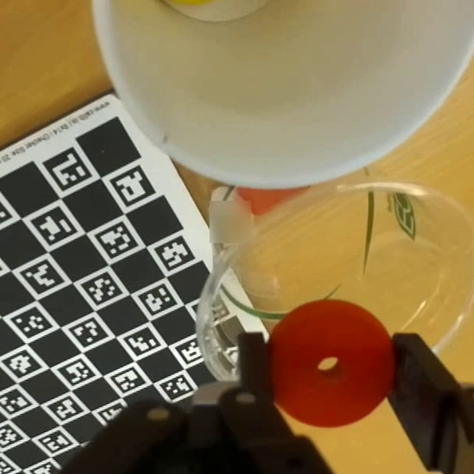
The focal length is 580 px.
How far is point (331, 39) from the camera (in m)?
0.185
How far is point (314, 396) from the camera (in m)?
0.165
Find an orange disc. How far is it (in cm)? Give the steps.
Position in the image: (334, 395)
Endpoints: (329, 299), (335, 427)
Size in the image = sqrt((335 - 329)^2 + (427 - 299)^2) = 128 px
True size: about 3.7 cm
Depth = focal length * true size / size in the image = 580 * 3.7 / 128 = 16.8 cm
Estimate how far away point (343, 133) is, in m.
0.159
